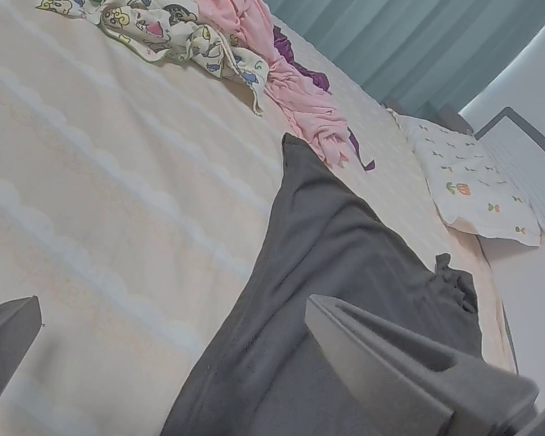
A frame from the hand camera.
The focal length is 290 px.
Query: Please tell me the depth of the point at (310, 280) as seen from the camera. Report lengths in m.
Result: The camera is 0.288 m from the point at (310, 280).
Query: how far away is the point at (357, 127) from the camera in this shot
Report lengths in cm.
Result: The point at (357, 127) sits about 75.5 cm away.
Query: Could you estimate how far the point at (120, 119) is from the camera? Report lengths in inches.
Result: 8.7 in.
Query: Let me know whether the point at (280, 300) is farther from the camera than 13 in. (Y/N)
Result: N
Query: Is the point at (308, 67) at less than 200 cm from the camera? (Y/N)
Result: Y
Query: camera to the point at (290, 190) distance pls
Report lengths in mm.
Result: Close to 329 mm.
